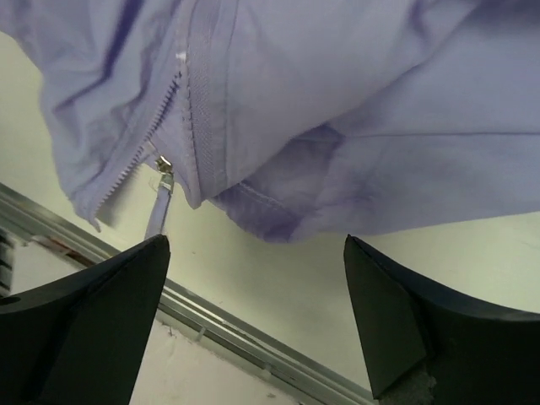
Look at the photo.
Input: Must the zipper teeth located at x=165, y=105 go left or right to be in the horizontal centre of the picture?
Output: right
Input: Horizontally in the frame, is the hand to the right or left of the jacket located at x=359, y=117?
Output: left
